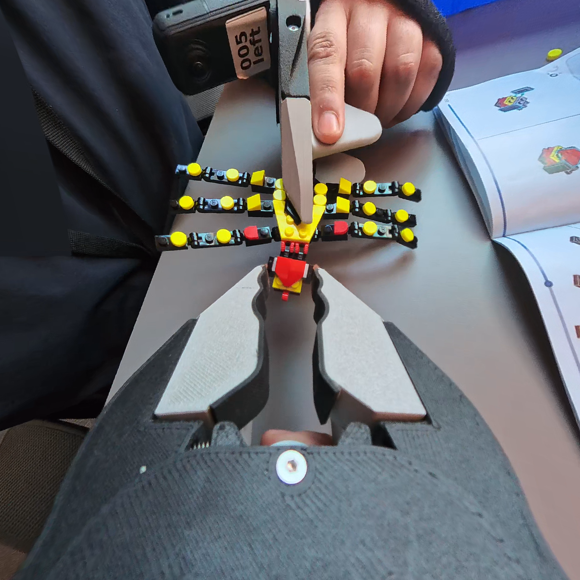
Operator: How far is pixel (115, 340) from pixel (56, 413)? [millimetres]
Robot: 118
Operator: How far is pixel (119, 236) from pixel (451, 569)? [millimetres]
Robot: 291
Operator: How far is pixel (312, 180) from pixel (73, 60)? [millimetres]
Robot: 221
Operator: Tell me if pixel (451, 569) is farther away than pixel (119, 236). True or false?
Robot: false
Operator: Given 16 millimeters, is pixel (341, 563) nearer the camera than that? True or false?
Robot: false
Operator: Depth of pixel (312, 180) from the viewer? [millimetres]
Robot: 137
Operator: Say whether pixel (56, 413) sits closer to the lens than pixel (73, 60) does. True or false?
Robot: false
Operator: I need to know: is pixel (115, 340) over 350 millimeters from the camera? True or false?
Robot: false
